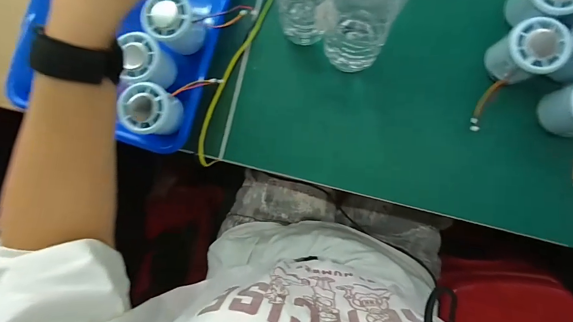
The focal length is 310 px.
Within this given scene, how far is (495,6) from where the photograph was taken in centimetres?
37.7

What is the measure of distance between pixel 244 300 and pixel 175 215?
24.35 inches

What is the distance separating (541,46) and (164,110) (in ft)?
1.315

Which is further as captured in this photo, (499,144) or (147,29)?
(499,144)

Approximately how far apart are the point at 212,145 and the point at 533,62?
36.2 centimetres

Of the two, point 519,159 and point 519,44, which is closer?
point 519,44

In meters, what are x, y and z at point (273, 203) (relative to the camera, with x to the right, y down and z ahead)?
(-0.023, 0.073, 0.554)

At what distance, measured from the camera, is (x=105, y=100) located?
0.251 meters

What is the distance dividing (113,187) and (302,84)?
26.0 centimetres

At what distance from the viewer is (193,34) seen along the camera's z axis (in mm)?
392

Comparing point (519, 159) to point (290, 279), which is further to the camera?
point (519, 159)

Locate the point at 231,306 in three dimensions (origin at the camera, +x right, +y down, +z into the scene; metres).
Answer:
(-0.044, 0.117, 0.258)

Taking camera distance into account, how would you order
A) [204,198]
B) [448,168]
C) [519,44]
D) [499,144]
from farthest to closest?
1. [204,198]
2. [448,168]
3. [499,144]
4. [519,44]

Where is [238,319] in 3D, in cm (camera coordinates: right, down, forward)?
(-3.7, 12.0, 24.4)

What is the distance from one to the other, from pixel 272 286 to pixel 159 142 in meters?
0.213

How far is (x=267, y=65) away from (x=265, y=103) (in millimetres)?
50

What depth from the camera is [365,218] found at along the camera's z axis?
22.33 inches

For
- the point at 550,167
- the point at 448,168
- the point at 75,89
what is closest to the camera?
the point at 75,89

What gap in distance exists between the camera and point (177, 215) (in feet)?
2.729

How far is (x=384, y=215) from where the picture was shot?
550 millimetres

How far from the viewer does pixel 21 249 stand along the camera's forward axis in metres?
0.243

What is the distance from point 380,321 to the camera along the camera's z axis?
0.866 feet

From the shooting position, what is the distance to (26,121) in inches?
9.02
